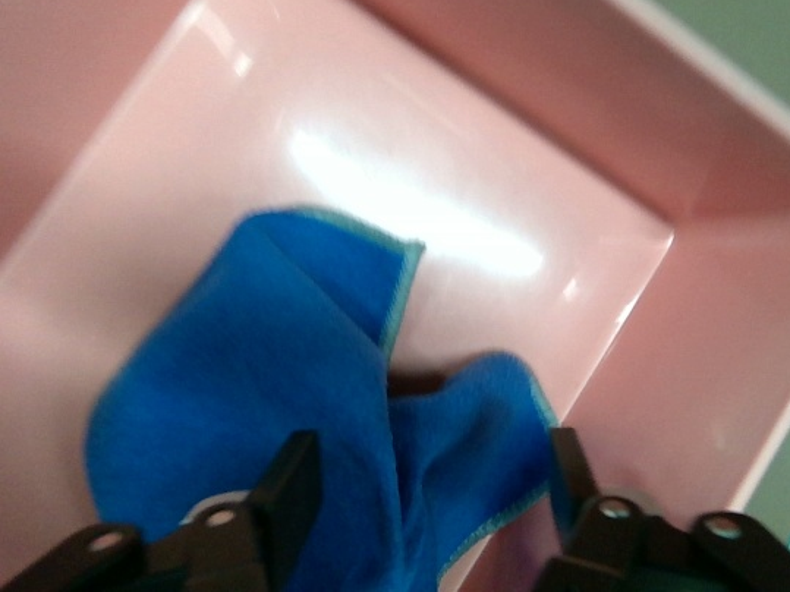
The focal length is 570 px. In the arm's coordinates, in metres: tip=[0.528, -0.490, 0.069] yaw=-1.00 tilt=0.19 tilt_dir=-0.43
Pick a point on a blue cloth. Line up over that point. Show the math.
Blue cloth: pixel (274, 346)
Where the gripper would land: (428, 423)
Error right in the image ≈ -0.048 m
Error up in the image ≈ 0.027 m
Image right, in the arm's axes = (cos(yaw), sin(yaw)) = (cos(-1.00), sin(-1.00)) = (0.540, -0.841)
Image up, in the arm's axes = (-sin(yaw), cos(yaw)) = (0.841, 0.540)
Move = error right × image right + error up × image up = -0.048 × (0.540, -0.841) + 0.027 × (0.841, 0.540) = (-0.003, 0.055) m
New position = tip + move = (0.528, -0.490) + (-0.003, 0.055) = (0.525, -0.435) m
Distance to move = √((-0.003)² + 0.055²) = 0.055 m
Already lined up (within 0.02 m)? 0.055 ≥ 0.02, so no
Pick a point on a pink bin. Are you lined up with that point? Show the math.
Pink bin: pixel (408, 60)
Where the gripper would land: (428, 423)
Error right in the image ≈ -0.001 m
Error up in the image ≈ 0.133 m
Image right, in the arm's axes = (cos(yaw), sin(yaw)) = (cos(-1.00), sin(-1.00)) = (0.540, -0.841)
Image up, in the arm's axes = (-sin(yaw), cos(yaw)) = (0.841, 0.540)
Move = error right × image right + error up × image up = -0.001 × (0.540, -0.841) + 0.133 × (0.841, 0.540) = (0.111, 0.073) m
New position = tip + move = (0.528, -0.490) + (0.111, 0.073) = (0.639, -0.417) m
Distance to move = √(0.111² + 0.073²) = 0.133 m
Lined up (within 0.02 m)? 0.133 ≥ 0.02, so no
